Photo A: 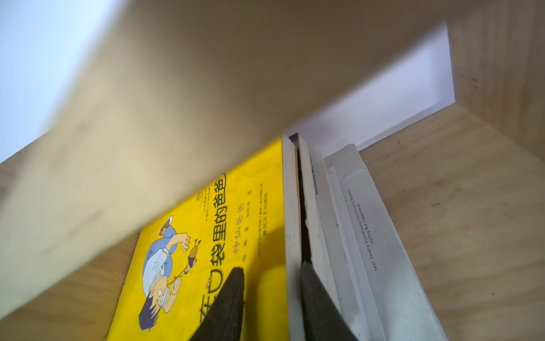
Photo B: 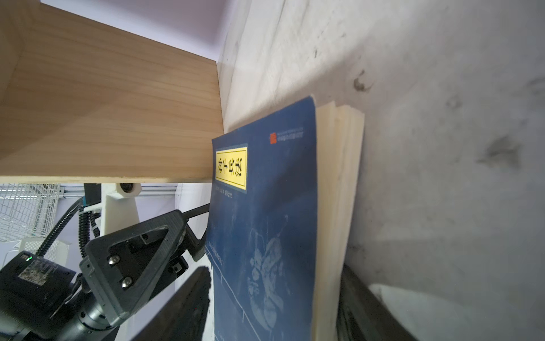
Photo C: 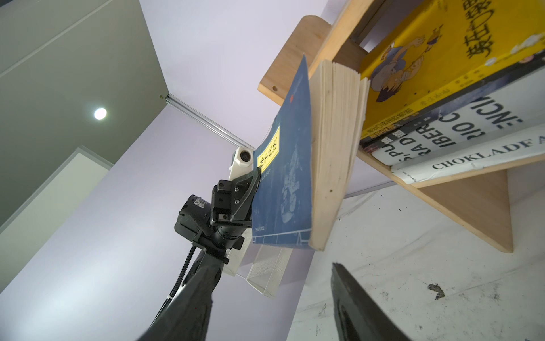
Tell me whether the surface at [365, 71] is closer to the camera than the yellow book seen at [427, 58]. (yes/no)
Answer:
no
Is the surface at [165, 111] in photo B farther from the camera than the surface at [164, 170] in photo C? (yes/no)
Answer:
no
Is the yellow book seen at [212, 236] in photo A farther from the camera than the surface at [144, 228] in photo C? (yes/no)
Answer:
no
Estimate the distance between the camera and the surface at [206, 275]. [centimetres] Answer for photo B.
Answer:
9.1 cm
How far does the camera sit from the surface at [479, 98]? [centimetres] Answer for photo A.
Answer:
18.6 cm
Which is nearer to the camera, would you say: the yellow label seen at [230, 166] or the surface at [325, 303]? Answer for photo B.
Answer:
the surface at [325, 303]
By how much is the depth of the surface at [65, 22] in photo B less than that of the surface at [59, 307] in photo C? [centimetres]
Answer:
41.1 cm
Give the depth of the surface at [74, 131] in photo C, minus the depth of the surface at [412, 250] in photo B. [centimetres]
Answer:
163.7 cm
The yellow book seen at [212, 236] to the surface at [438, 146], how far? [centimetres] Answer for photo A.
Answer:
24.3 cm
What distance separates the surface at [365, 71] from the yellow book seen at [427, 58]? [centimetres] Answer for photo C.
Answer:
11.7 cm
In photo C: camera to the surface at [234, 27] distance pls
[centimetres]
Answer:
47.8 cm
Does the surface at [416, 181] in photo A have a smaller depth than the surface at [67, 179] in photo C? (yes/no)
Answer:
yes
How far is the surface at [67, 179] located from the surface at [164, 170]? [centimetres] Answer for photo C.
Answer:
47.9 cm
